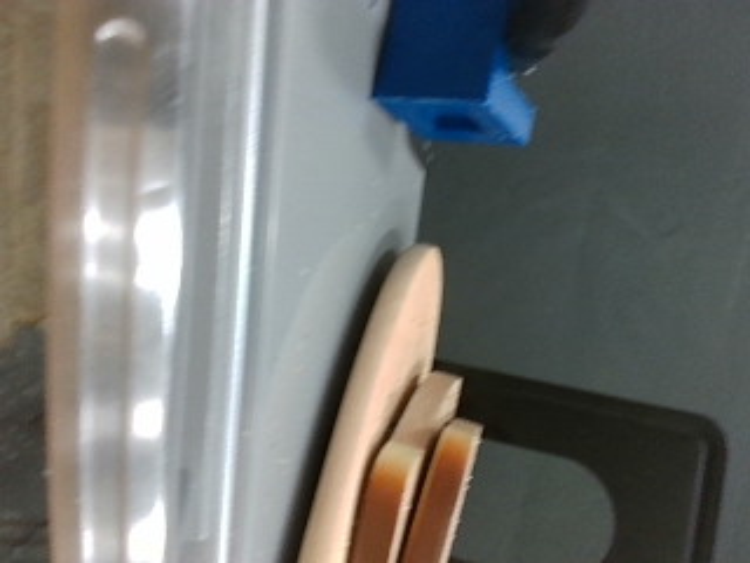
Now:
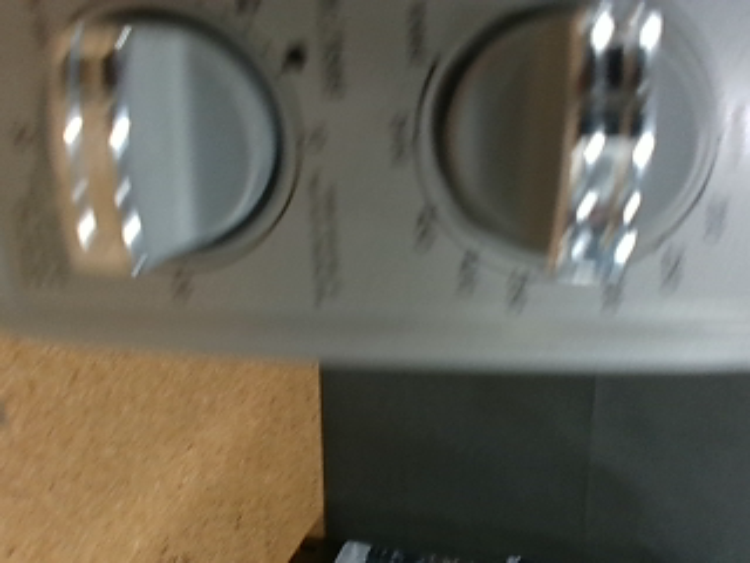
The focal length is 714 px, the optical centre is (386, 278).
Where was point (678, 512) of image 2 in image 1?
out of view
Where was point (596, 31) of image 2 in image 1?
out of view
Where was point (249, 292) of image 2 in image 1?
out of view
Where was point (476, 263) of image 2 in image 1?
out of view
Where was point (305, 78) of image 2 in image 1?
out of view
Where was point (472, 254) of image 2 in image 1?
out of view
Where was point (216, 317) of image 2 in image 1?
out of view
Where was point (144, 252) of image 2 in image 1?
out of view
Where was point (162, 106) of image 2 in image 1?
out of view
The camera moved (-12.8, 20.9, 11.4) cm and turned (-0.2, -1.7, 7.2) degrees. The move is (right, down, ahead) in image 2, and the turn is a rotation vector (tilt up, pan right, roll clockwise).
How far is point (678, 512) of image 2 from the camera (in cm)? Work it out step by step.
Same point in image 1: out of view, so can't triangulate
Estimated depth ≈ 47.7 cm
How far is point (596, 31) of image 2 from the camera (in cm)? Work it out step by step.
Same point in image 1: out of view, so can't triangulate
Estimated depth ≈ 8.1 cm
